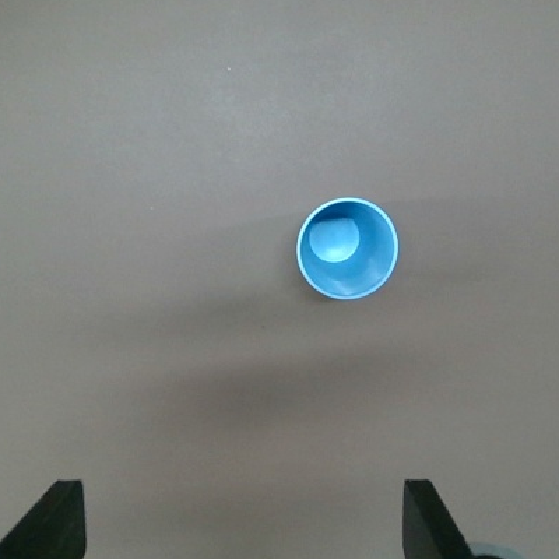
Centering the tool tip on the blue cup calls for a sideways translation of 7.6 centimetres right.
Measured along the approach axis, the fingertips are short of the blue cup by 36.5 centimetres.
